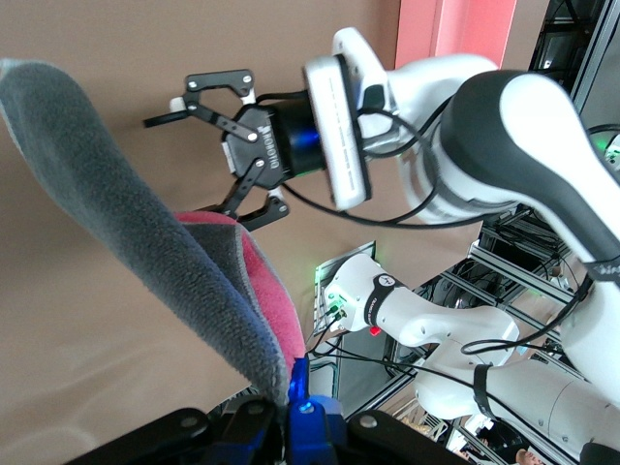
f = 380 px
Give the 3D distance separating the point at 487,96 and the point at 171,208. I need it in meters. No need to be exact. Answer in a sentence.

The point at 171,208 lies at a distance from the point at 487,96 of about 0.48 meters.

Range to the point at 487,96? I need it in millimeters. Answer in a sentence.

In this image, the depth of the point at 487,96 is roughly 255 millimeters.

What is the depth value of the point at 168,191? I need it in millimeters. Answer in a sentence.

The camera is separated from the point at 168,191 by 573 millimeters.

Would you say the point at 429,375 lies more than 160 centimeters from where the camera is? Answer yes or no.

no

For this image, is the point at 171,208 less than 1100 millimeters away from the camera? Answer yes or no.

yes

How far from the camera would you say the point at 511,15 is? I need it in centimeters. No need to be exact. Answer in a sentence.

Seen from the camera, the point at 511,15 lies at a depth of 78 centimeters.

